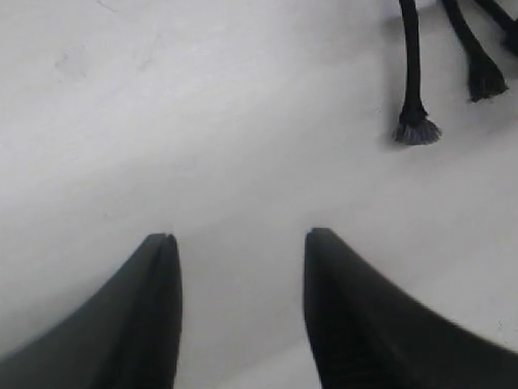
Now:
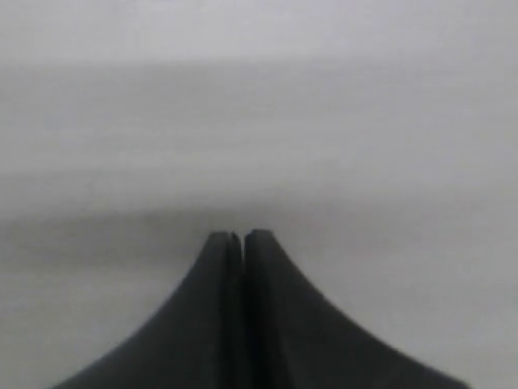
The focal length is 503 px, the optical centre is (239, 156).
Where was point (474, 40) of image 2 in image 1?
[121, 178]
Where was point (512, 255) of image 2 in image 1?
[257, 360]
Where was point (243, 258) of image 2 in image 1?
on the gripper
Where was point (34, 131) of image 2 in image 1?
out of view
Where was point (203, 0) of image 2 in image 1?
out of view
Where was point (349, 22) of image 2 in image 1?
out of view
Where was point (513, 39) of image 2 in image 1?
[158, 164]
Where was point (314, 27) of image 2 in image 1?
out of view
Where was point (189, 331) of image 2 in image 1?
on the gripper
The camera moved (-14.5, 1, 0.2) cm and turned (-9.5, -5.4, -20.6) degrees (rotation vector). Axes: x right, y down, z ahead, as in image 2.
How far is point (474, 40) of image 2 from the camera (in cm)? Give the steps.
In image 1: (121, 178)
Lens distortion: small
Corrected for the turn = (121, 178) rotated by (9.5, 5.4, 20.6) degrees = (183, 62)
Shift in x = 183 − 474 = -291 px
Pixels from centre = 183 − 239 = -56 px
Depth = (focal length × move right − pixels from centre × move ahead) / shift = (503 × (-14.5) − (-56) × 0.2) / (-291) = (-7293.5 − (-11.2)) / (-291) = -7282.3 / (-291) = 25.0 cm
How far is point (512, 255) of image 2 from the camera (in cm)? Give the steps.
In image 1: (257, 360)
Lens distortion: small
Corrected for the turn = (257, 360) rotated by (9.5, 5.4, 20.6) degrees = (247, 272)
Shift in x = 247 − 512 = -265 px
Pixels from centre = 247 − 239 = 8 px
Depth = (focal length × move right − pixels from centre × move ahead) / shift = (503 × (-14.5) − 8 × 0.2) / (-265) = (-7293.5 − 1.6) / (-265) = -7295.1 / (-265) = 27.5 cm
